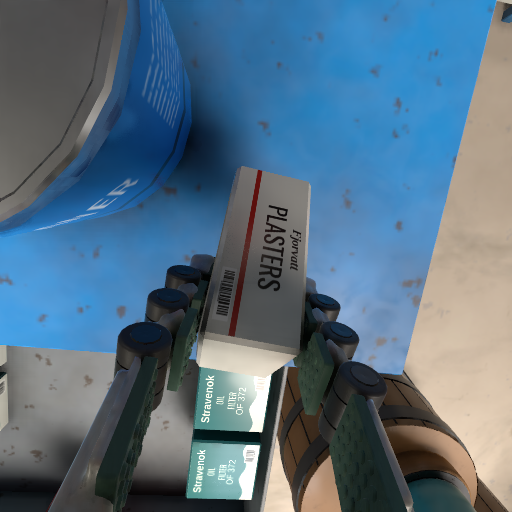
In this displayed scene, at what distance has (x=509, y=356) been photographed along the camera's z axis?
56.41 inches

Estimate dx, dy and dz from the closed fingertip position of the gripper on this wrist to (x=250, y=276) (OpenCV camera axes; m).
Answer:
(0.000, -0.013, -0.022)

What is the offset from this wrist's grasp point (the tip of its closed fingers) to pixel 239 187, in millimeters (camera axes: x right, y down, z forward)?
(-5, -55, 0)

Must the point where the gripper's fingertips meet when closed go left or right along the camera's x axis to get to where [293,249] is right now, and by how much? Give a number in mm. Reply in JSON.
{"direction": "right", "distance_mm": 19}

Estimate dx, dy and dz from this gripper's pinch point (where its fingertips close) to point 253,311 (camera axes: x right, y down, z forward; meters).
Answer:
(0.002, 0.000, -0.030)

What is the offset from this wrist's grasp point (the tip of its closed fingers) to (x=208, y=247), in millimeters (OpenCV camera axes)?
(-36, -29, 101)

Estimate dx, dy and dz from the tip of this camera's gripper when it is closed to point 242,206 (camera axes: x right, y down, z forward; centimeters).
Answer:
(-0.4, -4.5, -0.5)

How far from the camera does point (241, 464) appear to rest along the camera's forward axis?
38.0 centimetres

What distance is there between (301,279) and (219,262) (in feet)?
0.12

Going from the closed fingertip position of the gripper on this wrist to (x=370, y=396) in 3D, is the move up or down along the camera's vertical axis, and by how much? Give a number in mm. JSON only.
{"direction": "down", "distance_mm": 18}

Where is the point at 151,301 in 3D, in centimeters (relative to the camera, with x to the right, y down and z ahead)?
(-3.6, 1.6, 10.6)

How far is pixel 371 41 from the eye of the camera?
0.23m

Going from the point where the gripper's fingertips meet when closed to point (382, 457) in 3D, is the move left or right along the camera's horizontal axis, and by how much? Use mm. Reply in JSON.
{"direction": "right", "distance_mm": 31}

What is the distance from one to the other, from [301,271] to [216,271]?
3.6cm

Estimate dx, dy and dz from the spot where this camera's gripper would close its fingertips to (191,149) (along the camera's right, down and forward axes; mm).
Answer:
(-46, -102, 84)

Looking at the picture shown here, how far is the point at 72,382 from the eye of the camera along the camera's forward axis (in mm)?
456

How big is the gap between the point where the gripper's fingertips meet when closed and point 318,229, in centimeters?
12.7

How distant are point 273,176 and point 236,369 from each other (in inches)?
3.89

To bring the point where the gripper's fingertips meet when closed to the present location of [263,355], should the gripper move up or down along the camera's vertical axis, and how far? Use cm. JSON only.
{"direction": "down", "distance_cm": 1.8}

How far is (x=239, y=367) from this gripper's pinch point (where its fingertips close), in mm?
33
